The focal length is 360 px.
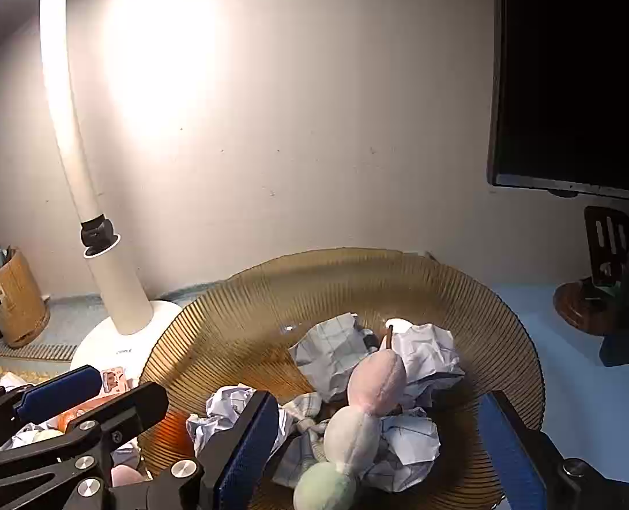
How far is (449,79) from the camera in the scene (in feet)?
0.906

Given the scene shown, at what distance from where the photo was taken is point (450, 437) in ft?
0.692

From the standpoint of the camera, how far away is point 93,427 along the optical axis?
0.321 ft

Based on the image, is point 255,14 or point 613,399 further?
point 255,14

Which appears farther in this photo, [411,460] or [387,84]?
[387,84]

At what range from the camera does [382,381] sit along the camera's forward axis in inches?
7.37

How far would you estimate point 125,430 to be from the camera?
0.113 metres

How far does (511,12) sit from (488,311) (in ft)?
0.711

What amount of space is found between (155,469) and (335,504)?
103 mm

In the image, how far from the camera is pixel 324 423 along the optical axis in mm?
229

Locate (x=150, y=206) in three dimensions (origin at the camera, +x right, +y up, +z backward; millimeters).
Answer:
(-186, 58, -369)

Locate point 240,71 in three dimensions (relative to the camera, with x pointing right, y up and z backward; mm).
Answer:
(-74, 171, -295)

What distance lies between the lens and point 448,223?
34.3 cm

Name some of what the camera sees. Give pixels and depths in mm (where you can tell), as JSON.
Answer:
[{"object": "amber ribbed glass bowl", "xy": [488, 317]}, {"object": "checked cloth bow", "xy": [303, 415], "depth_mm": 240}]

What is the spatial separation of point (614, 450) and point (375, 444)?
19.7 centimetres

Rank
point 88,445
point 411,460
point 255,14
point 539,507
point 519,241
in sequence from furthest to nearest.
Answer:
point 519,241 > point 255,14 > point 411,460 > point 88,445 > point 539,507

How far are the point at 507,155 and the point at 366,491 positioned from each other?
0.240 metres

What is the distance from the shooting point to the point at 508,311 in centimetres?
22.3
